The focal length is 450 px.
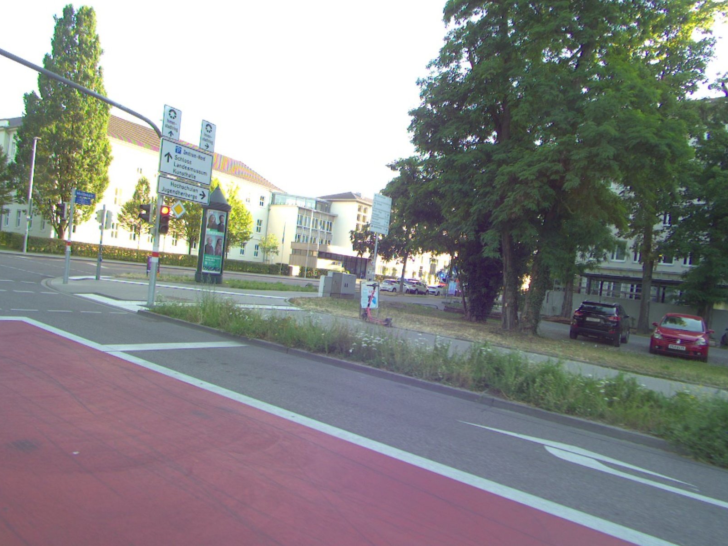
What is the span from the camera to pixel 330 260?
222ft

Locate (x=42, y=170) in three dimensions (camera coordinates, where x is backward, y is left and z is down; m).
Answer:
(-38.02, 27.19, -8.29)

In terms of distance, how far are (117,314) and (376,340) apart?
7.07 metres

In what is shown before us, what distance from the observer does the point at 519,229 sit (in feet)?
47.2

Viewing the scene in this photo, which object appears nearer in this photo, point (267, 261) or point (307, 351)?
point (307, 351)

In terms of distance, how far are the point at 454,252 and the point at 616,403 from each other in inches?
626

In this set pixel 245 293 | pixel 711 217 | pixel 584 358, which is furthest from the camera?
pixel 711 217

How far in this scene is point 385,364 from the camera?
26.8 feet

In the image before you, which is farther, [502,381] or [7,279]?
[7,279]

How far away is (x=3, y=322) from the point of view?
8043 millimetres

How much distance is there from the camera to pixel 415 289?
50727mm

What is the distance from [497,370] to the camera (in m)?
7.59

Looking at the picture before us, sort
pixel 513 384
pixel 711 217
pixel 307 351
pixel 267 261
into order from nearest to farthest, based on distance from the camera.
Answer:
pixel 513 384, pixel 307 351, pixel 711 217, pixel 267 261

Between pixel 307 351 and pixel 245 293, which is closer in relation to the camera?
pixel 307 351

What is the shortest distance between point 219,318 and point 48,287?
901 cm

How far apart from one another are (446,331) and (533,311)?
14.7 feet

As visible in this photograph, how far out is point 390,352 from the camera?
8.55 m

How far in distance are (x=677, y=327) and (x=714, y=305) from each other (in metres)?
15.6

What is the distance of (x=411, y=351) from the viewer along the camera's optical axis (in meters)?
9.05

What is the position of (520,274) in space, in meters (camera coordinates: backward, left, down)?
(-21.08, -7.32, 0.08)

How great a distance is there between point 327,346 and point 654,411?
5.42 meters

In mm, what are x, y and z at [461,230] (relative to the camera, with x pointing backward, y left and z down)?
(-16713, -3594, -1505)

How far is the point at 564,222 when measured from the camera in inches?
690
